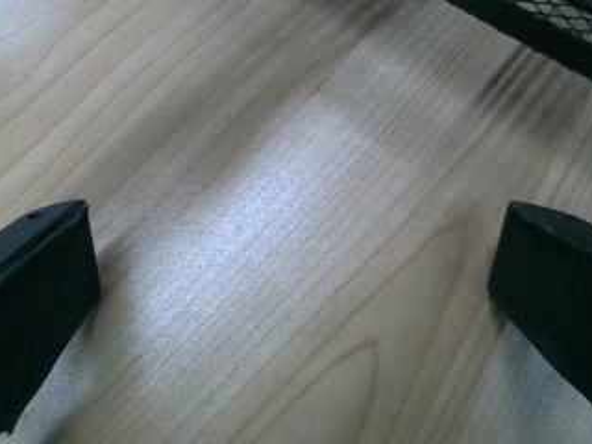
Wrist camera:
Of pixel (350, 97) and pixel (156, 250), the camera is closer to pixel (156, 250).
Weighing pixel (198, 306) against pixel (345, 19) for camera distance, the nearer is pixel (198, 306).
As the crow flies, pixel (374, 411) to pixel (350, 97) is 8.3 cm.
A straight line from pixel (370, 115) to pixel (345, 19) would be 3.9 cm long.
